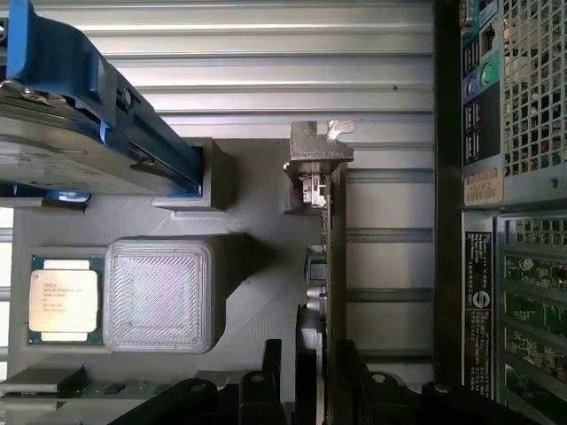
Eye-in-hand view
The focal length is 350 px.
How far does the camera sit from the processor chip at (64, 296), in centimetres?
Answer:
Its depth is about 21.1 cm.
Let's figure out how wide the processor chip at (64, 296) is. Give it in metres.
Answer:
It's about 0.042 m across.
